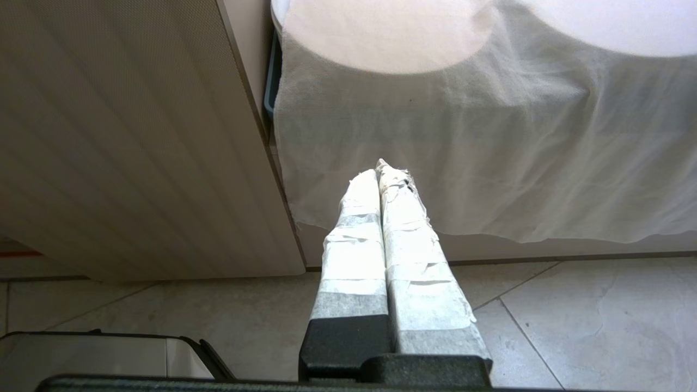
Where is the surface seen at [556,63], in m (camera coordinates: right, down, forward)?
(0.214, -0.138, 0.356)

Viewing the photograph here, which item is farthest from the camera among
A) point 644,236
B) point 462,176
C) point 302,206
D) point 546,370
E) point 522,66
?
point 546,370

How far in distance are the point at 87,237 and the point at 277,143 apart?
0.365 m

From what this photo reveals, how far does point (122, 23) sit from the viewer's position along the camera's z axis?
9.31 inches

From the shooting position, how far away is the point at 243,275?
0.677 meters

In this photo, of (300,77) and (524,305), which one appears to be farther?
(524,305)

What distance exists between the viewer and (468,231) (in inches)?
21.13

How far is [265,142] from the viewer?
1.183 ft

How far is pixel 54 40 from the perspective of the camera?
246mm

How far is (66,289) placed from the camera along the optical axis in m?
0.727

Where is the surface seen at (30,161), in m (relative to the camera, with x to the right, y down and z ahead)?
(-0.329, -0.037, 0.358)

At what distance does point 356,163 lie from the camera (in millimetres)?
394

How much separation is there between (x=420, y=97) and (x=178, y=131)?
0.771ft

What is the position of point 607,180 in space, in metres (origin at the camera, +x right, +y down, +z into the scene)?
(0.338, -0.022, 0.448)

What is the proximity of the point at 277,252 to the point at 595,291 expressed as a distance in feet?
2.094

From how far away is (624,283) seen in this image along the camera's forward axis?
0.707 meters

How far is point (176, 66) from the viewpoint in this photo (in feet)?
0.895

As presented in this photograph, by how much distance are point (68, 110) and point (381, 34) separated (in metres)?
0.297

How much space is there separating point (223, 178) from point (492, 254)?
1.666 ft

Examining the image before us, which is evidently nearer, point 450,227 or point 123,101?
point 123,101

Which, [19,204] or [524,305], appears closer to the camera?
[19,204]

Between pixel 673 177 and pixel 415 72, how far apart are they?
0.379 m

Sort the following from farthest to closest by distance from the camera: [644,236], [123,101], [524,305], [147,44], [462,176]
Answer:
[524,305] > [644,236] > [462,176] > [123,101] > [147,44]
